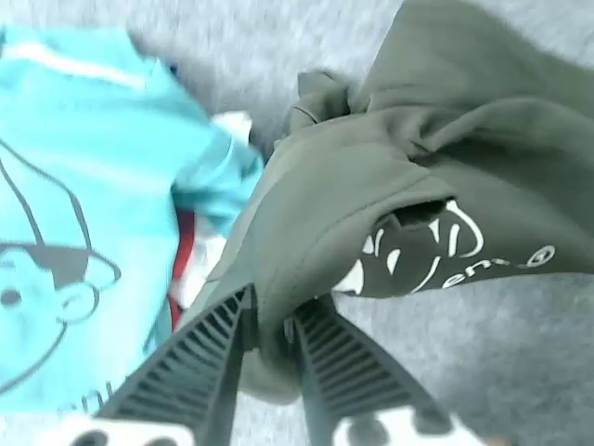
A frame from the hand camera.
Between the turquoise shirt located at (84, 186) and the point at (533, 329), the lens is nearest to the turquoise shirt located at (84, 186).
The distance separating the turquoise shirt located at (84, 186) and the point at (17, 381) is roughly 0.111 m.
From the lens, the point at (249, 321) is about 0.115 m away.
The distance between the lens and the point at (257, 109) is 0.293 m.
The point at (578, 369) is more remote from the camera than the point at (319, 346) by 0.133 m.
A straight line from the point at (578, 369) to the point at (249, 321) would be 0.217 m long.
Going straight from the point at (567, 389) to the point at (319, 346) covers 0.209 m.
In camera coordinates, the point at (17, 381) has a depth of 0.215 m.
